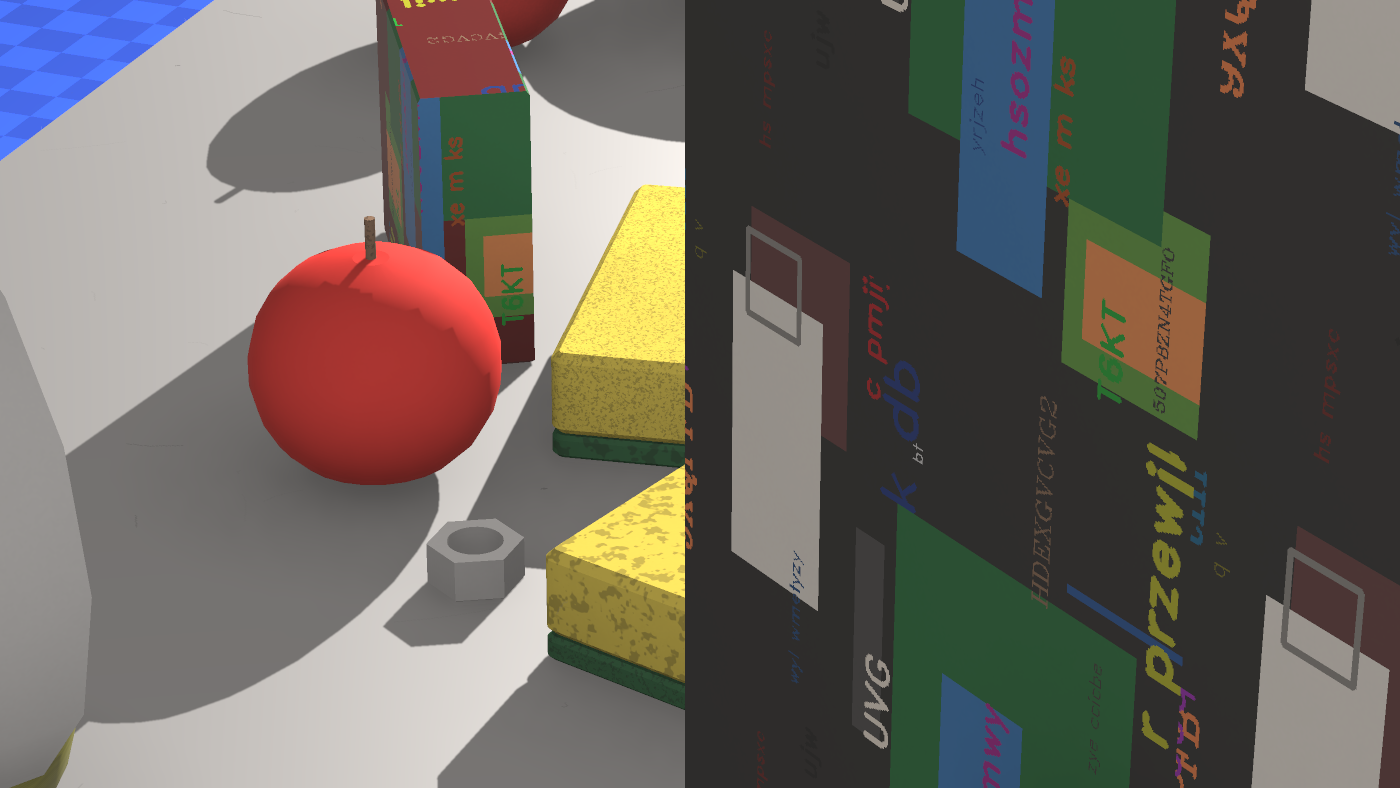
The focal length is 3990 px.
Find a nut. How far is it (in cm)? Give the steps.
Position in the image: (475, 560)
Opposite edges: (427, 563), (524, 557)
Span in pixels = √((524 − 427)² + (563 − 557)²) = 97 px
True span ≈ 2.2 cm
Distance from the camera = focal length × true span / span in pixels = 3990 × 2.2 / 97 = 90.5 cm
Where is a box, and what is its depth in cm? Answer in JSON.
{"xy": [460, 152], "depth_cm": 97.6}
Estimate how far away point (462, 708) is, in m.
0.86
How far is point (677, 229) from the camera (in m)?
1.01
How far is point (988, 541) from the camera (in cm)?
61.9
